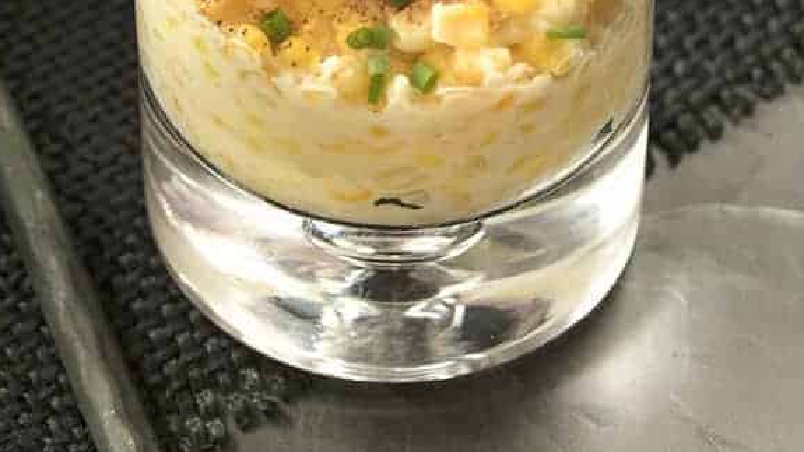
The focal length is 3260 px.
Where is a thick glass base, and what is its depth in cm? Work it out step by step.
Position in the image: (395, 267)
Edges: (168, 263), (621, 267)
Span in pixels = sqrt((621 - 168)^2 + (267 - 263)^2) = 453 px
Real span ≈ 7.1 cm
Depth = focal length * real span / span in pixels = 3260 * 7.1 / 453 = 51.1 cm
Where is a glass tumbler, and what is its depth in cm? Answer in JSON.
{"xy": [403, 165], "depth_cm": 47.8}
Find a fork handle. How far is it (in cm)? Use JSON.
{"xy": [66, 294], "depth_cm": 51.4}
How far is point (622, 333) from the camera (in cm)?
52.1
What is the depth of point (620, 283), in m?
0.530
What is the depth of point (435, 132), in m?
0.472
